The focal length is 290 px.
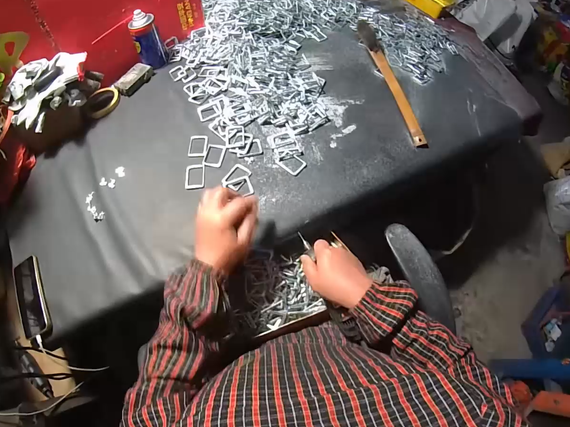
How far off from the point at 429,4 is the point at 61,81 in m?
1.212

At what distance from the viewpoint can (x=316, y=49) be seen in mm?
685

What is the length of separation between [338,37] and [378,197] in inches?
27.53

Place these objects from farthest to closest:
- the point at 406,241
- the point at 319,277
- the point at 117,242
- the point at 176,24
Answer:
the point at 176,24, the point at 406,241, the point at 117,242, the point at 319,277

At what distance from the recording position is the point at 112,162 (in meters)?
0.520

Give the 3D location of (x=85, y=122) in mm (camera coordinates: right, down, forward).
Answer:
(-467, -230, 555)

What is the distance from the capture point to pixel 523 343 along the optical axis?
3.484ft

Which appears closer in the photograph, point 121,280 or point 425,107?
point 121,280

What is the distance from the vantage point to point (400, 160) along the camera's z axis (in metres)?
0.556

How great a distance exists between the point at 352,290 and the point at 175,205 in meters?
0.329

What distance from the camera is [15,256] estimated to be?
1.394ft

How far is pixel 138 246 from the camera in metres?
0.460

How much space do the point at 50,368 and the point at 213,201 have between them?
2.202ft

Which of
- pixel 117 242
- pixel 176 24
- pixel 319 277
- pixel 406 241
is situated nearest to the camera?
pixel 319 277

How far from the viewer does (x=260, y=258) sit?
20.10 inches

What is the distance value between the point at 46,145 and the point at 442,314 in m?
0.919

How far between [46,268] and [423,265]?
0.730 metres

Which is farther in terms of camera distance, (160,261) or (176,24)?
(176,24)

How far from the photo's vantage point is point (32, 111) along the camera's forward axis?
1.394 ft

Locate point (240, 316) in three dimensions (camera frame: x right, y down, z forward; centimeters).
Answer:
(-7.8, 18.2, 49.2)

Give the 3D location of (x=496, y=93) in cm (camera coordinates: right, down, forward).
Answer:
(68.8, -41.0, 71.2)

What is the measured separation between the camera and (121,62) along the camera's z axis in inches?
22.61

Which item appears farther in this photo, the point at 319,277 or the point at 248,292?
the point at 248,292
